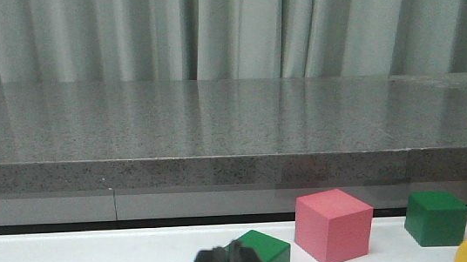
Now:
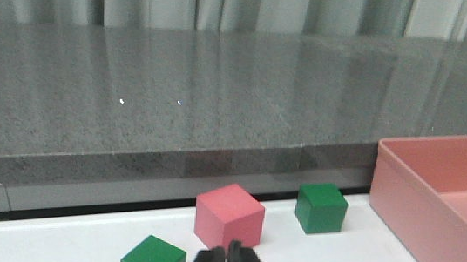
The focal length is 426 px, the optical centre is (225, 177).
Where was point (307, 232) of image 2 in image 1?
[422, 245]
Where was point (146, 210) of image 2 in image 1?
[243, 222]
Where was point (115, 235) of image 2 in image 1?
[214, 241]
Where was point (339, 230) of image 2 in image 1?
[460, 244]
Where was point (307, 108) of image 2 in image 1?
[408, 123]
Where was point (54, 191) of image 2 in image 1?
[156, 200]
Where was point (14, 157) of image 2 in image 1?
[124, 161]
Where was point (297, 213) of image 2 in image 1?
[408, 227]
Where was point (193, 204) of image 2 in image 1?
[291, 217]
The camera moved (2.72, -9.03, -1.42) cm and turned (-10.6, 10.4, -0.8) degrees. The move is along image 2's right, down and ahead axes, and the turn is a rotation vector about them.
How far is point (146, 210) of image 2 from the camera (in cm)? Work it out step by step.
In image 1: (243, 222)
Lens distortion: small
Without the rotation = (243, 222) rotated by (10.6, -10.4, 0.8) degrees = (165, 142)
Disparity in y = 142 - 210 = -68 px
Pixels from centre = 142 - 177 = -35 px
Depth = (focal length * move down - pixels from centre * move ahead) / disparity = (426 * (-9.03) - (-35) * (-1.42)) / (-68) = (-3846.78 - 49.7) / (-68) = -3896.48 / (-68) = 57.3 cm
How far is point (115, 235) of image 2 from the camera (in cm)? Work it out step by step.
In image 1: (214, 241)
Lens distortion: small
Without the rotation = (214, 241) rotated by (10.6, -10.4, 0.8) degrees = (135, 161)
Disparity in y = 161 - 235 = -74 px
Pixels from centre = 161 - 177 = -16 px
Depth = (focal length * move down - pixels from centre * move ahead) / disparity = (426 * (-9.03) - (-16) * (-1.42)) / (-74) = (-3846.78 - 22.72) / (-74) = -3869.5 / (-74) = 52.3 cm
